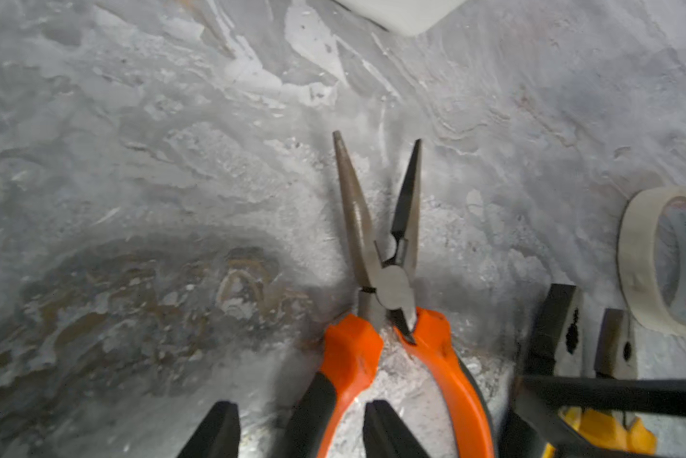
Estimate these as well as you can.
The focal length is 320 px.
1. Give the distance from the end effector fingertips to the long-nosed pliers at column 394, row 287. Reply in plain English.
56 mm from the fingertips.
